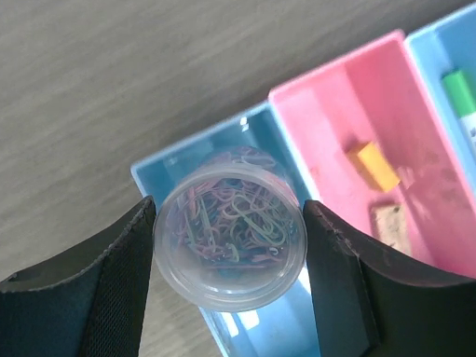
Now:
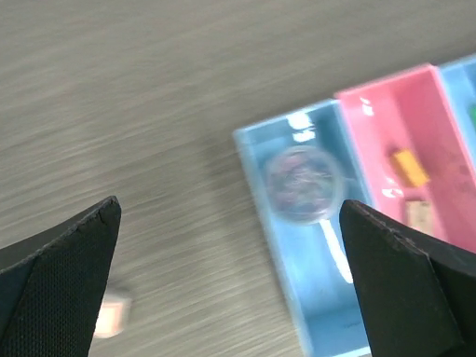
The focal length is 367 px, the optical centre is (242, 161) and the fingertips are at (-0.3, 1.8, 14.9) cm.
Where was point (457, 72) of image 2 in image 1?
[428, 36]
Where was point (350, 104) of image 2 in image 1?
[293, 97]
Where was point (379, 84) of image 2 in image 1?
[330, 66]
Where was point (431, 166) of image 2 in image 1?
[401, 162]
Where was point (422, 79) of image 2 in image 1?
[386, 52]
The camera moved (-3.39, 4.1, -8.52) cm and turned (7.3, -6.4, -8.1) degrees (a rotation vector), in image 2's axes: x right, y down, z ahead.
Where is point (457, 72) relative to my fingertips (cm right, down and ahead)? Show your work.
Match in image 1: (428, 36)
Lens distortion: small
Without the rotation = (428, 36) rotated by (-7.3, 6.4, 8.1) degrees = (489, 111)
Parallax in y = 111 - 72 = 39 px
Pixels from centre = 111 - 161 = -50 px
Depth = (focal length * move down - pixels from centre * move ahead) / parallax = (367 * 4.1 - (-50) * (-8.52)) / 39 = (1504.7 - 426) / 39 = 1078.7 / 39 = 27.7 cm
Right of the camera ~ 16.5 cm
Down from the camera ~ -6.8 cm
From the fingertips = (right, down, depth) - fingertips = (16.5, -6.8, 27.7) - (-0.3, 1.8, 14.9) = (16.8, -8.6, 12.8) cm
Between the fingers? no
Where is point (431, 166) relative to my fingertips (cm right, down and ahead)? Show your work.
Match in image 1: (401, 162)
Lens distortion: small
Without the rotation = (401, 162) rotated by (-7.3, 6.4, 8.1) degrees = (449, 238)
Parallax in y = 238 - 166 = 72 px
Pixels from centre = 238 - 161 = 77 px
Depth = (focal length * move down - pixels from centre * move ahead) / parallax = (367 * 4.1 - 77 * (-8.52)) / 72 = (1504.7 - (-656.04)) / 72 = 2160.74 / 72 = 30.0 cm
Right of the camera ~ 15.6 cm
Down from the camera ~ 0.4 cm
From the fingertips = (right, down, depth) - fingertips = (15.6, 0.4, 30.0) - (-0.3, 1.8, 14.9) = (15.9, -1.4, 15.1) cm
Between the fingers? no
